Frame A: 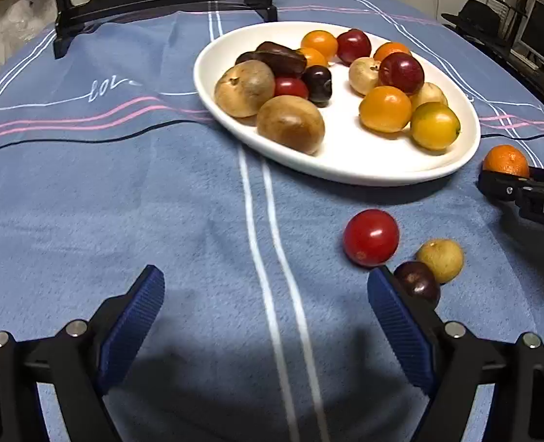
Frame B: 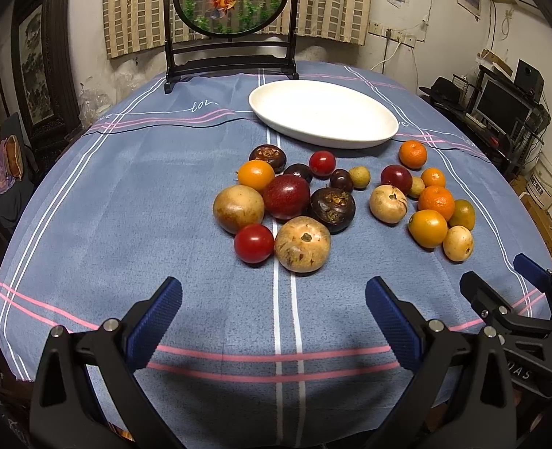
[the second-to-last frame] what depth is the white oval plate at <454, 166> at 164 mm.
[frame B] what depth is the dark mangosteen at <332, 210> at 192 mm.
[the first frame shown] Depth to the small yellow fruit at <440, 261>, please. 142 mm.
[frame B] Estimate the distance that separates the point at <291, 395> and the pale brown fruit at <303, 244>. 104 mm.
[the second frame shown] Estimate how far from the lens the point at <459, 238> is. 167 mm.
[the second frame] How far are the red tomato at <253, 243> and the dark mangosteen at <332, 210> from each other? 77 mm.
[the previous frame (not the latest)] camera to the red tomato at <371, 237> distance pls 144 mm.
